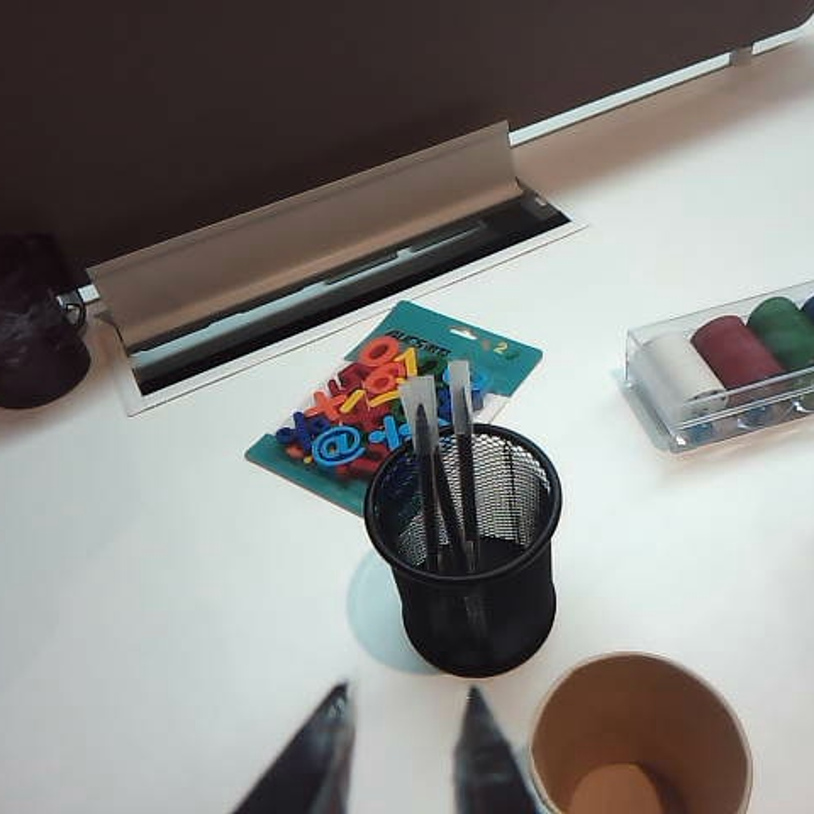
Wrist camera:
Is the gap between the fingertips and the paper cup at (633, 733) smaller than 0.5 meters?
(A) Yes
(B) No
A

